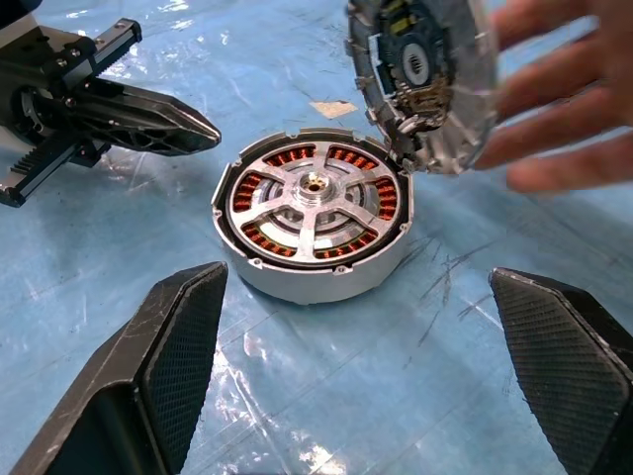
The z-distance from the camera to the spoked metal rotor near x=314, y=207 is 18 centimetres.
The round silver-grey motor housing near x=318, y=279 lies at roughly 16 centimetres from the camera.
Relative to the camera, point x=443, y=407 sits at a depth of 15 centimetres.
The estimated depth of point x=45, y=238 from the camera is 22 centimetres.
The camera sees point x=14, y=114 at a depth of 18 centimetres.
A string stretched from the round silver-grey motor housing near x=318, y=279 to the spoked metal rotor near x=314, y=207 would measure 4 centimetres.
